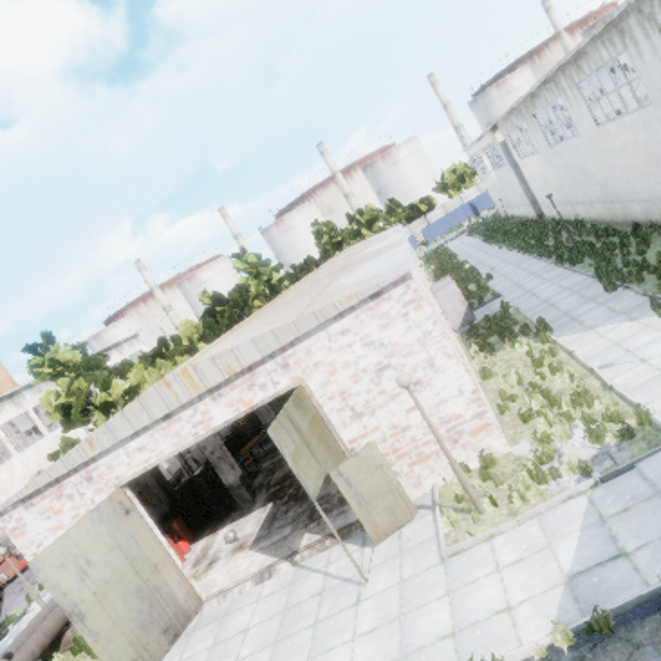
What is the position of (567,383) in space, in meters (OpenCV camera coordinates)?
(6.44, 1.45, 15.26)

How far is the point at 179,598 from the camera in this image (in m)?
15.0

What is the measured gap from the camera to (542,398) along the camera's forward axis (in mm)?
14913

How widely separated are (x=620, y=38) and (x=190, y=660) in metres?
22.4

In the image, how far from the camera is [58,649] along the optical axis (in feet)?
60.0

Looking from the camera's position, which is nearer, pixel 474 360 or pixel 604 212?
pixel 474 360

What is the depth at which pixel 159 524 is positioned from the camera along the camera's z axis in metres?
21.0

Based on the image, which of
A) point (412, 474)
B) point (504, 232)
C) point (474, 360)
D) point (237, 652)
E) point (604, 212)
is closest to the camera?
point (237, 652)

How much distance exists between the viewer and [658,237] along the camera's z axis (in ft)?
74.6

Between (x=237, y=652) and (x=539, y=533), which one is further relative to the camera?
(x=237, y=652)

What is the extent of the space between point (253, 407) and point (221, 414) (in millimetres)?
848

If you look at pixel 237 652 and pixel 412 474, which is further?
pixel 412 474

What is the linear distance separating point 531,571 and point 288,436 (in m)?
5.29

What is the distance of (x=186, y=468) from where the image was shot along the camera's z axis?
24.5m

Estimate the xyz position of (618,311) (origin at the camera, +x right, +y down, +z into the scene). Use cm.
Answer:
(918, -59, 1791)

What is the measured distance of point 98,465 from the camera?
15.0 metres

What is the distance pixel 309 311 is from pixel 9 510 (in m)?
9.64

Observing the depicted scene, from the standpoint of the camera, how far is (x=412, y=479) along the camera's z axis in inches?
558

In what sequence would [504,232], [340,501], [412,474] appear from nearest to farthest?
[412,474], [340,501], [504,232]

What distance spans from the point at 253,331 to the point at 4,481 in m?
37.5

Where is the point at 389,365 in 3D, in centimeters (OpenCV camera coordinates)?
(142, 85, 1366)

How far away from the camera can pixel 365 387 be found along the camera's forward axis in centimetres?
1383

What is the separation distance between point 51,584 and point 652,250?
22188 mm
